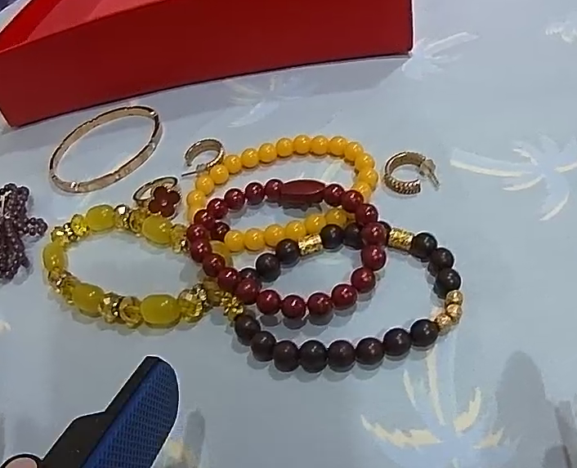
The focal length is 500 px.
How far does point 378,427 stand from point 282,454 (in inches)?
1.08

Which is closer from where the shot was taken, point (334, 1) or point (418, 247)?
point (418, 247)

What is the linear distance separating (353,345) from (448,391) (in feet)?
0.10

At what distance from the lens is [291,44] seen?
229mm

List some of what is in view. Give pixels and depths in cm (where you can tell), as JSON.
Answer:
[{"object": "empty red box", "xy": [216, 32], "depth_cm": 22.4}, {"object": "purple bead string", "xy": [7, 224]}, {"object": "yellow bead bracelet", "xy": [118, 277]}, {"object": "plain gold bangle", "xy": [103, 148]}]

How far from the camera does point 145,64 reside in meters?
0.24

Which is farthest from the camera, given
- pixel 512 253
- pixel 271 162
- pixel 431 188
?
pixel 271 162

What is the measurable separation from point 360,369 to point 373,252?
0.04 m

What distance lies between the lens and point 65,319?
6.90 inches

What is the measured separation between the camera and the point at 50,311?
0.589 ft

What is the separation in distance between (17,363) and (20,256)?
0.05 metres

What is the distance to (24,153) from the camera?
0.25 metres

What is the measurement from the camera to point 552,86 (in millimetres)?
198

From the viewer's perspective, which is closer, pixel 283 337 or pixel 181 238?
pixel 283 337

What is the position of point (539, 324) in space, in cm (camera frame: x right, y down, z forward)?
(7.3, 2.7, 13.4)

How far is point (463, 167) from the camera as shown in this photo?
179 mm

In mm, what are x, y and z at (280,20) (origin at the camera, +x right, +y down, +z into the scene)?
(-6, -97, 218)

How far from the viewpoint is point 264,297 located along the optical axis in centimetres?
15.2
